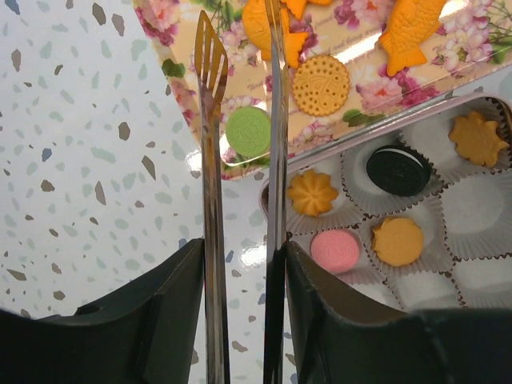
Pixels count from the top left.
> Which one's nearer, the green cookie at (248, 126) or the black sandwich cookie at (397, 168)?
The black sandwich cookie.
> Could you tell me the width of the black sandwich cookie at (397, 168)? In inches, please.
Approx. 1.8 in.
